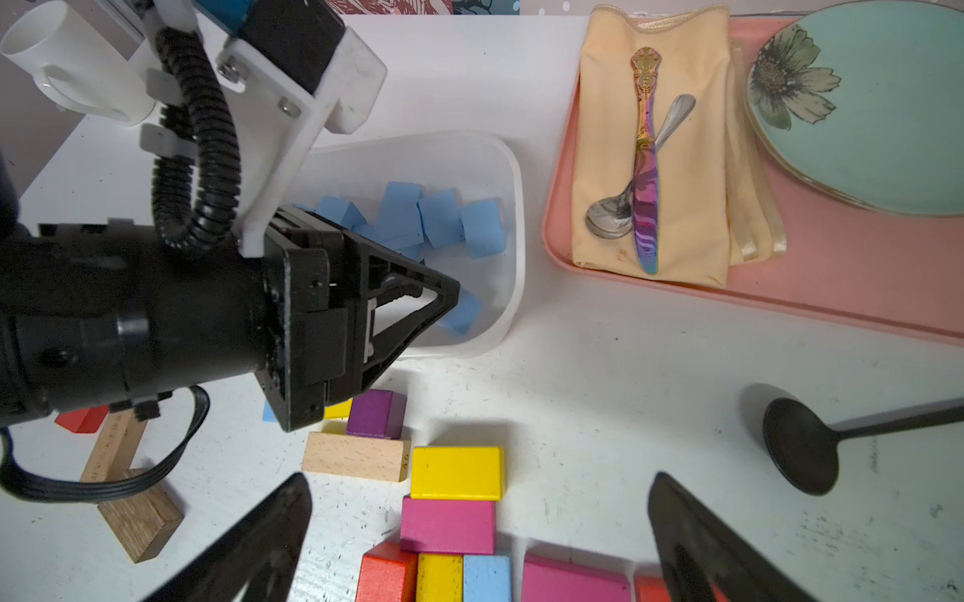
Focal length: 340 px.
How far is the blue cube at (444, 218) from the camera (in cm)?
27.6
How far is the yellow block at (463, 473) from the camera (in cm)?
21.6
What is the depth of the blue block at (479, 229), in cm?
25.9
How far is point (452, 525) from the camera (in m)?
0.213
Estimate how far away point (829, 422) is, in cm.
21.2
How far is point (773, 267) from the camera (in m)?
0.246
